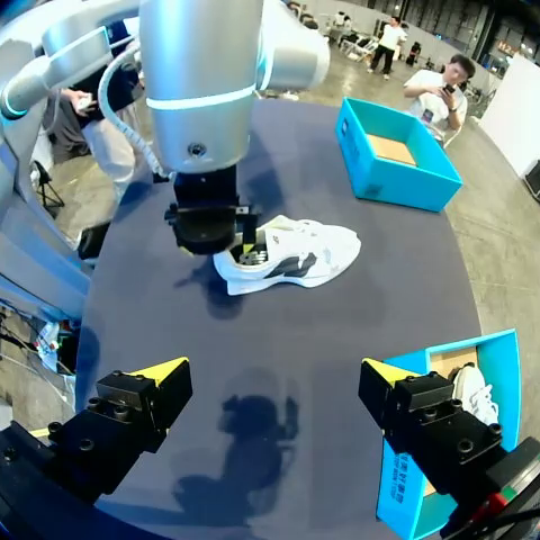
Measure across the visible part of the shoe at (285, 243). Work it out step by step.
Actual size ≈ 12.0 cm
Edges: (283, 217), (290, 281)
Size in the image = sqrt((290 - 283)^2 + (281 - 217)^2) = 64 px
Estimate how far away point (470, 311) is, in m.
0.468
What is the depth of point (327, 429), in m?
0.355
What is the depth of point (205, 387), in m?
0.374
